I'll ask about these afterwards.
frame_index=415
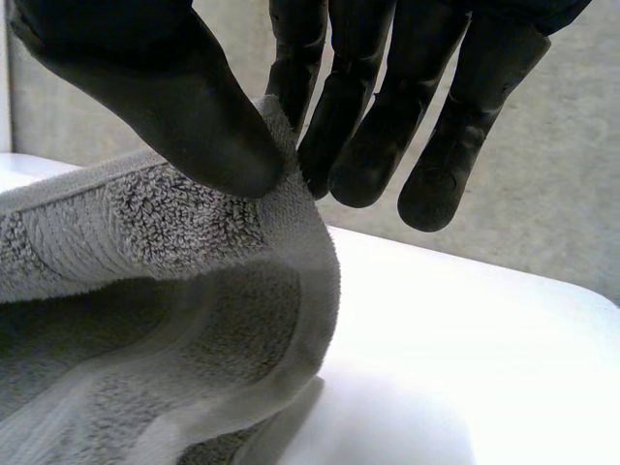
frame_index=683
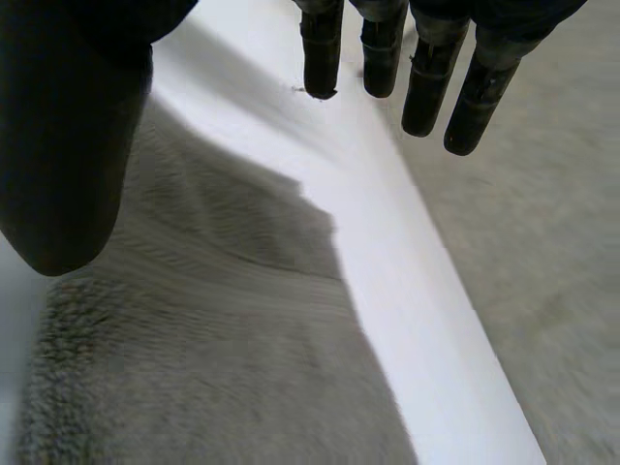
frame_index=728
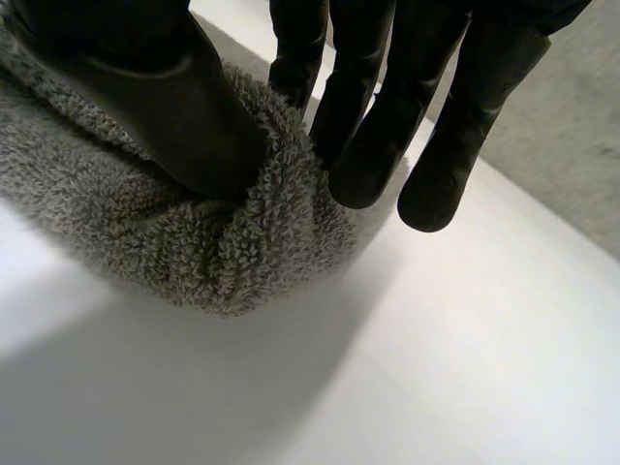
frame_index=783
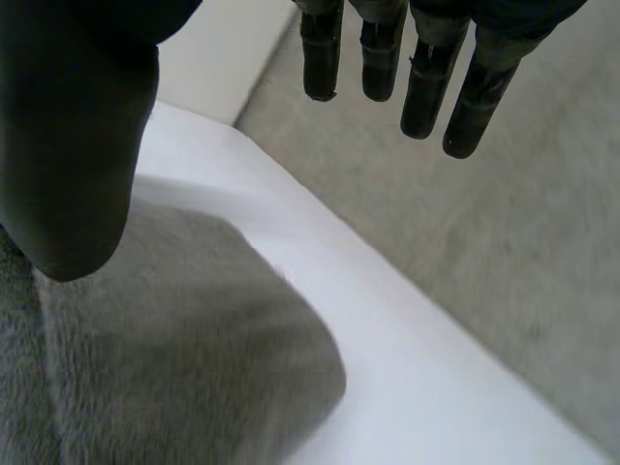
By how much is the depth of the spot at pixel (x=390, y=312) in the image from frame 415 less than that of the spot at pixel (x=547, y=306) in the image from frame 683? 16.3 centimeters
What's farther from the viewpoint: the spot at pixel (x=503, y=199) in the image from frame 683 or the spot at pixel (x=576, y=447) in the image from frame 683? The spot at pixel (x=503, y=199) in the image from frame 683
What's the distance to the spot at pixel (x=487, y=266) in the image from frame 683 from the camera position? 61.8 centimeters
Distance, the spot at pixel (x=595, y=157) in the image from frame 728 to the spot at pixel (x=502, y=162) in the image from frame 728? 11.8 centimeters
